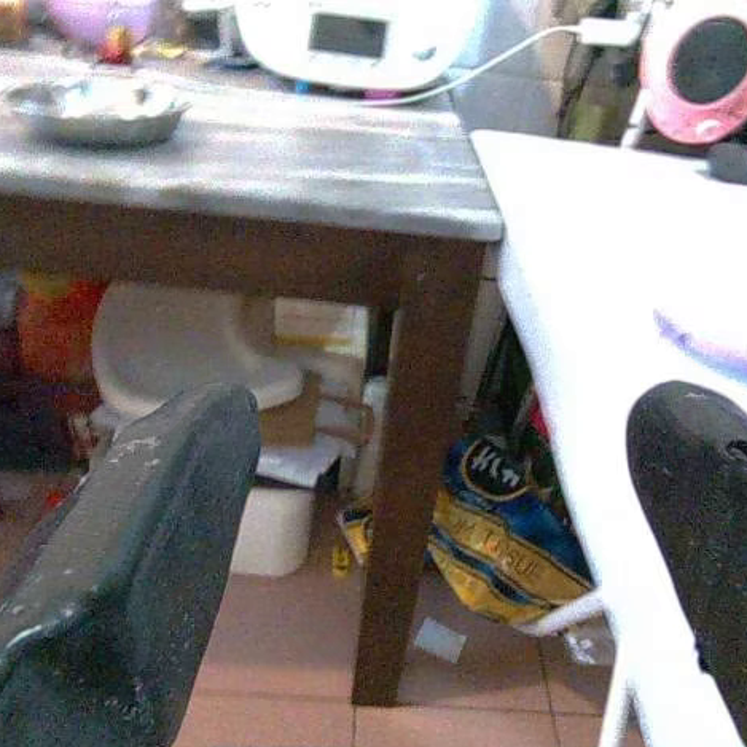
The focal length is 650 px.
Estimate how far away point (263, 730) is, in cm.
80.9
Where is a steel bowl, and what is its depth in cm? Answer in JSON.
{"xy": [145, 115], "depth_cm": 49.0}
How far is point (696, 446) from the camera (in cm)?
8.3
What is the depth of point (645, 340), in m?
0.319
